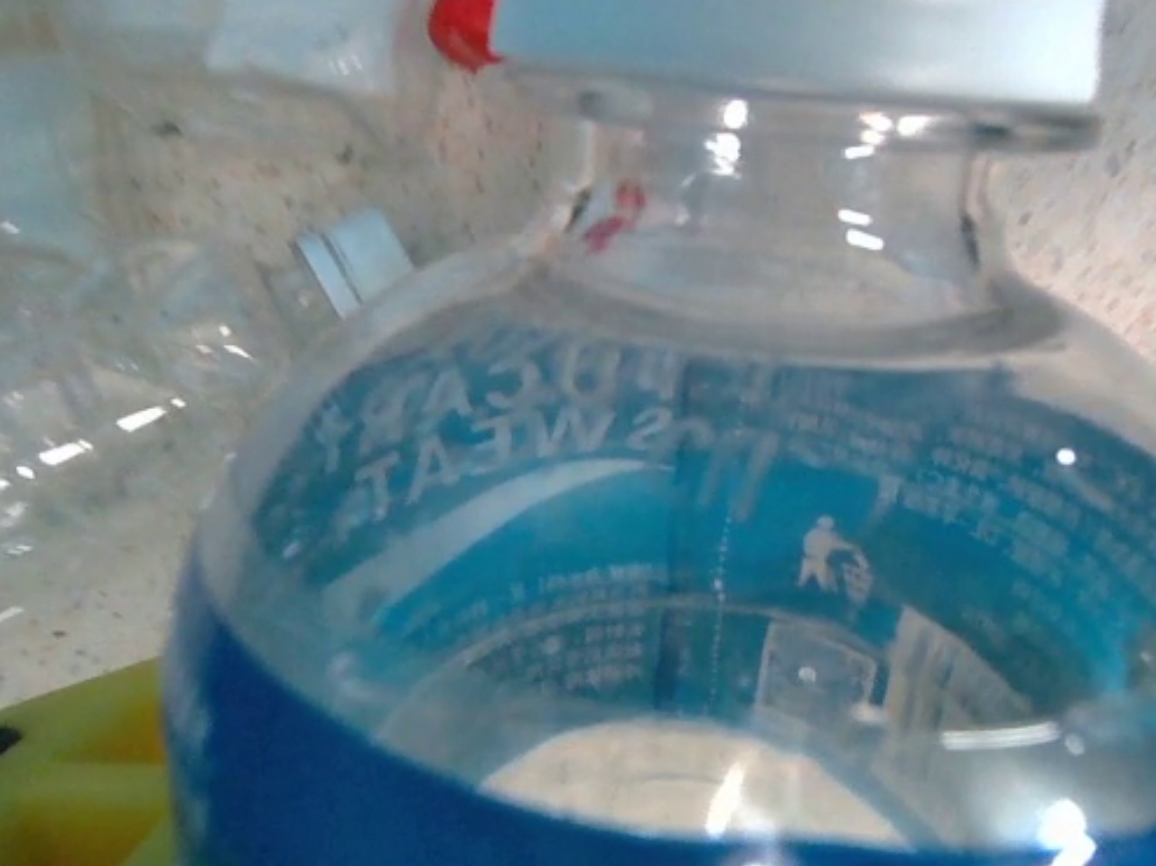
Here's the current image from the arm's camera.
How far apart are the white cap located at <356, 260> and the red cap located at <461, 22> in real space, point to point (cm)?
6.6

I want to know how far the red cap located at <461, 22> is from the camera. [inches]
9.1

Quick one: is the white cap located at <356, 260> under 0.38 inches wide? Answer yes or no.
No.

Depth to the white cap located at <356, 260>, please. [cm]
21.9

